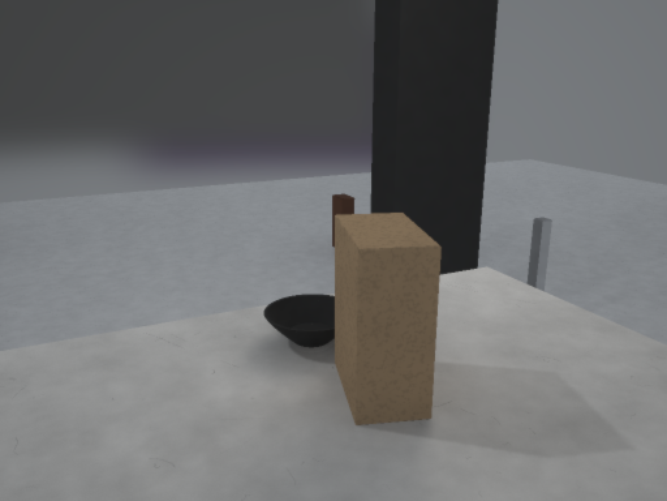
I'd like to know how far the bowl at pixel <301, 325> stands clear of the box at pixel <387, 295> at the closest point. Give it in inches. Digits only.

0.3

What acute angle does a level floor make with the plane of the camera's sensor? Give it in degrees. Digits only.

73

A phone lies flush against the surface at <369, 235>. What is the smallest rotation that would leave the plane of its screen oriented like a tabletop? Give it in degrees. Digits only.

0

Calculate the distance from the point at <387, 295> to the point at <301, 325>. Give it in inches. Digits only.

7.7

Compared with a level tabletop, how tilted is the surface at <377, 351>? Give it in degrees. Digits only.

90

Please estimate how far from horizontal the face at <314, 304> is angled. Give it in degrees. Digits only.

49

